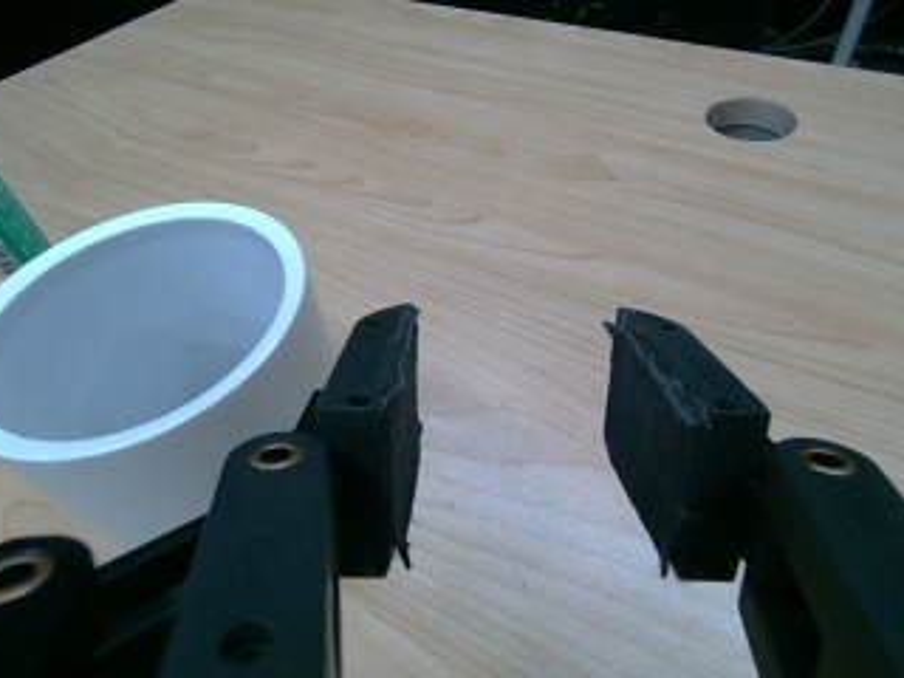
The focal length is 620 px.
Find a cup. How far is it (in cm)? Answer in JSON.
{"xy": [139, 354], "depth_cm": 18.9}
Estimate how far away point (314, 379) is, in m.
0.146
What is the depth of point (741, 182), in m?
0.311
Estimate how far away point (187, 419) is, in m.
0.122
